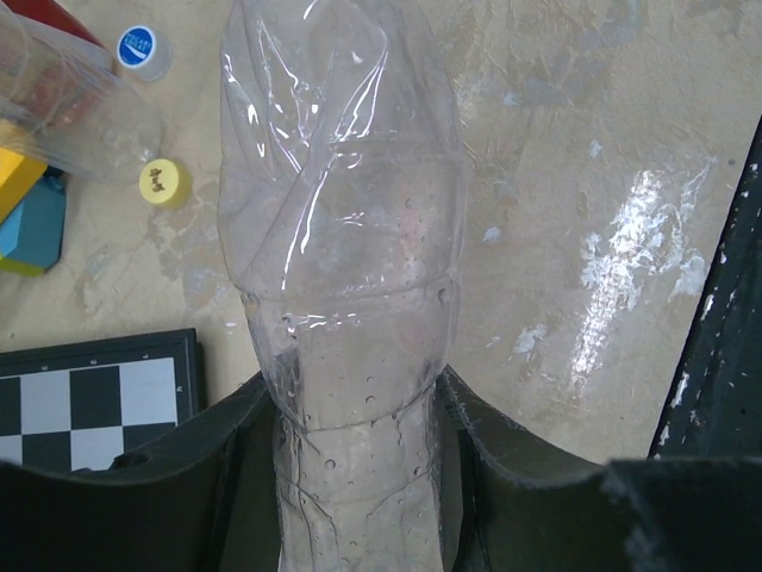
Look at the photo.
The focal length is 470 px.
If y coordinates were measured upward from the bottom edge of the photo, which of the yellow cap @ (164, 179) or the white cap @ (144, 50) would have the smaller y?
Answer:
the yellow cap
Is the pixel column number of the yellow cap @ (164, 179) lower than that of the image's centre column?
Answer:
yes
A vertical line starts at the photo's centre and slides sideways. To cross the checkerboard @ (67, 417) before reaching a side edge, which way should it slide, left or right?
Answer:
left
